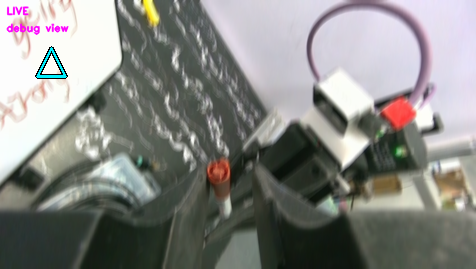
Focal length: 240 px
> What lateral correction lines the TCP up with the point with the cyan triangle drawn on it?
left: 0.213 meters
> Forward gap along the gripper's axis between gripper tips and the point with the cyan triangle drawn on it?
approximately 0.166 meters
